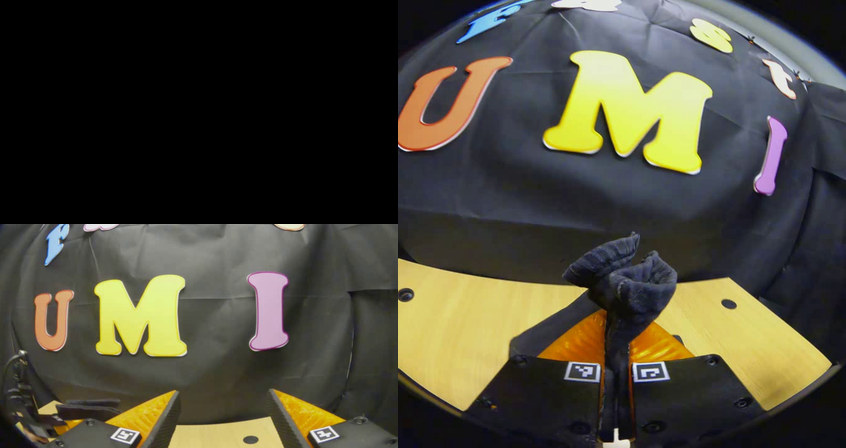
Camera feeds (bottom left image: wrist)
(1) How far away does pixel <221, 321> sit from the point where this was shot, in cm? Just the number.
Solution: 60.0
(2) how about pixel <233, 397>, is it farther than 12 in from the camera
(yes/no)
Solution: yes
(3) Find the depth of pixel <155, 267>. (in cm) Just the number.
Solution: 59.9
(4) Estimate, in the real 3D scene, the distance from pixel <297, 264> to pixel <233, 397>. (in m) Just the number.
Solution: 0.674
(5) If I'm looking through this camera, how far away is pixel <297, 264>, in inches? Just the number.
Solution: 20.9
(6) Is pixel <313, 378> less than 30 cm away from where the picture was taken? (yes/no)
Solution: no
